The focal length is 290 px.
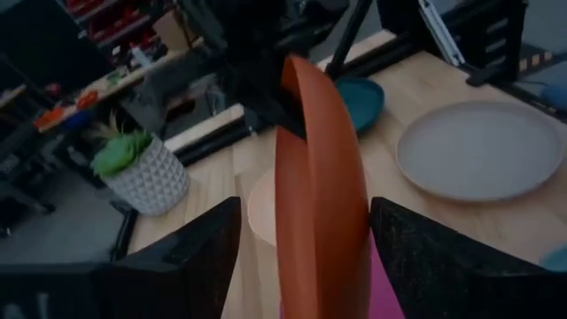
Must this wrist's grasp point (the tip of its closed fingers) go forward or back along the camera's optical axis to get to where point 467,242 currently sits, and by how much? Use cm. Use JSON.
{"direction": "back", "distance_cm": 4.0}

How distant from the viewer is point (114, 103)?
296.4cm

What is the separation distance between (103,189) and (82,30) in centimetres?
207.9

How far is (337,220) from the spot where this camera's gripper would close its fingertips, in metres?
0.014

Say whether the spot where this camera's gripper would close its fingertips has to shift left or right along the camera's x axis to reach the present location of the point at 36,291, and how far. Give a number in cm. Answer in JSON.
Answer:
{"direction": "left", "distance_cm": 4.0}

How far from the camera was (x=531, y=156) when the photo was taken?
0.364 m

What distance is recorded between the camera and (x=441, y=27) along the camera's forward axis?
56.7cm

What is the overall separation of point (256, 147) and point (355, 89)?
25.0cm

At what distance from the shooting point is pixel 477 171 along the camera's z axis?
38.1 centimetres

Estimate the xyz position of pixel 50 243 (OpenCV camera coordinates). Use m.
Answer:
(-2.252, 0.774, 2.714)

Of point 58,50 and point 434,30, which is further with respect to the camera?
point 58,50

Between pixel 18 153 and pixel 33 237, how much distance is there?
1.085 metres

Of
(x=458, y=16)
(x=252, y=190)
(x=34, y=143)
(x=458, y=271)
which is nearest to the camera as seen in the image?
(x=458, y=271)

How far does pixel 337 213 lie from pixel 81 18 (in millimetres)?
4652

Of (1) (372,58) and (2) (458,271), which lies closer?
(2) (458,271)

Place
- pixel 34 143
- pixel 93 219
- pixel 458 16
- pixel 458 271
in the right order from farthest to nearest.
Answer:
1. pixel 34 143
2. pixel 93 219
3. pixel 458 16
4. pixel 458 271

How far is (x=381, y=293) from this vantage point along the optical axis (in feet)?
1.073

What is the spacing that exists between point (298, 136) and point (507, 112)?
0.376m

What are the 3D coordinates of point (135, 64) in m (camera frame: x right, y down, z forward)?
(-1.561, -1.024, 2.973)

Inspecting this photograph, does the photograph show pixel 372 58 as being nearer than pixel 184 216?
No

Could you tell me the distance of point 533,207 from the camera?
1.066ft

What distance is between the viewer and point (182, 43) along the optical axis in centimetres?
258.4

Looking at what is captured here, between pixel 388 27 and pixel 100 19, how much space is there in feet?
13.586

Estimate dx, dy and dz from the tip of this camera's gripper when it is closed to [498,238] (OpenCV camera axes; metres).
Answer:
(0.228, 0.066, 0.208)

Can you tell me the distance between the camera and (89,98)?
2.755 metres

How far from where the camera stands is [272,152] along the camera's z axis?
60.7 cm

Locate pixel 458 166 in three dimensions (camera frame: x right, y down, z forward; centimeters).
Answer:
(24.2, 0.5, 39.9)
